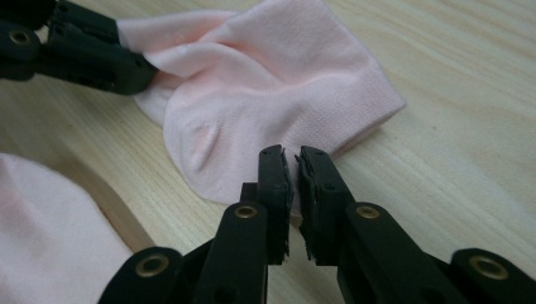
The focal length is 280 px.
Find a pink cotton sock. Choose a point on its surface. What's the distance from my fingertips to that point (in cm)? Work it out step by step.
Where the fingertips would meet: pixel (289, 167), depth ~ 11.2 cm
Pink cotton sock: pixel (271, 79), depth ~ 10.0 cm
Ahead = object depth - fingertip depth = 10.0 - 11.2 = -1.2 cm
Right of the fingertips ~ -0.8 cm
Down from the fingertips ~ -3.3 cm
Straight-line distance = sqrt(ahead**2 + right**2 + down**2) = sqrt((-1.2)**2 + (-0.8)**2 + (-3.3)**2) = 3.6 cm
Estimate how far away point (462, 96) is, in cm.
11.4
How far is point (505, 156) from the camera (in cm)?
10.6
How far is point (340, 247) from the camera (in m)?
0.072
